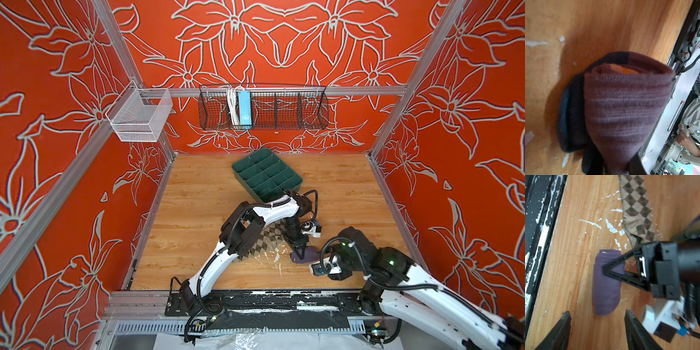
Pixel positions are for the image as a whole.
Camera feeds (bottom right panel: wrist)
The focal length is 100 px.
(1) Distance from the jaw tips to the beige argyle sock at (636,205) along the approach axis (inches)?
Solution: 8.4
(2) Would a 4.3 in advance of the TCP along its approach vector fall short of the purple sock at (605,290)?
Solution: no
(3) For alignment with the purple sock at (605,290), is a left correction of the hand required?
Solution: no
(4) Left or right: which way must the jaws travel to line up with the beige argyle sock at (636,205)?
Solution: right
